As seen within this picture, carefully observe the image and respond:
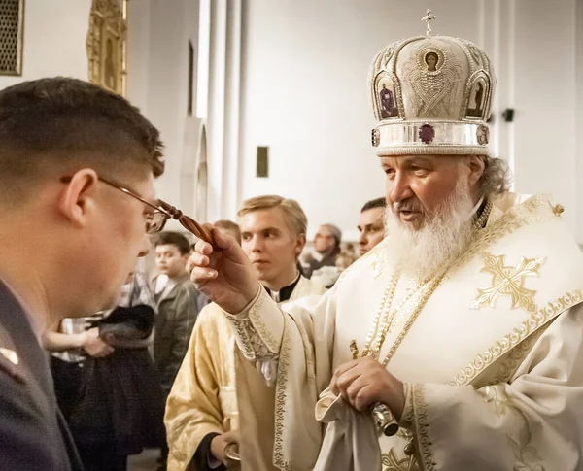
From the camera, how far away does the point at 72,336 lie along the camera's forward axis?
9.93 ft

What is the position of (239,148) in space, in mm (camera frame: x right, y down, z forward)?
(-535, -900, 8125)

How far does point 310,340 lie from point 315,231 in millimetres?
5506

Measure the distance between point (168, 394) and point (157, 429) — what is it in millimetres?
164

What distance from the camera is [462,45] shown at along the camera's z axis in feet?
9.34

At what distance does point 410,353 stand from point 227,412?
109cm

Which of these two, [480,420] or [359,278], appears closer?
[480,420]

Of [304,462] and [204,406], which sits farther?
[204,406]

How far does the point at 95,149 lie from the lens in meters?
1.21

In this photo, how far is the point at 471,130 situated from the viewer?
2.77 meters

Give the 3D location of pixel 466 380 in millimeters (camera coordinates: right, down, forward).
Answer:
(536, 442, 2410)

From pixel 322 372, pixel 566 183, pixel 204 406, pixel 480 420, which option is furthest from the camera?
pixel 566 183

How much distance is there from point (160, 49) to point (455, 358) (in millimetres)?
3050

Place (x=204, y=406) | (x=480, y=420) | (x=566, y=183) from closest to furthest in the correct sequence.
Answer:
(x=480, y=420) < (x=204, y=406) < (x=566, y=183)

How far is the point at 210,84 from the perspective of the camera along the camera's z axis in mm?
7855

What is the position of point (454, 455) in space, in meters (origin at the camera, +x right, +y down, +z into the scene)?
(0.46, 0.62, 2.22)

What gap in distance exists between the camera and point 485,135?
281 cm

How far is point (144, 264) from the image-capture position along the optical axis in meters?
3.97

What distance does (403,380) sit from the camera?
2.52 m

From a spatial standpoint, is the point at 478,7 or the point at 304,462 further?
the point at 478,7

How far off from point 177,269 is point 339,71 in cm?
465

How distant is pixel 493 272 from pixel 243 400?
0.92 m

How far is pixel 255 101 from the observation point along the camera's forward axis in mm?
8180
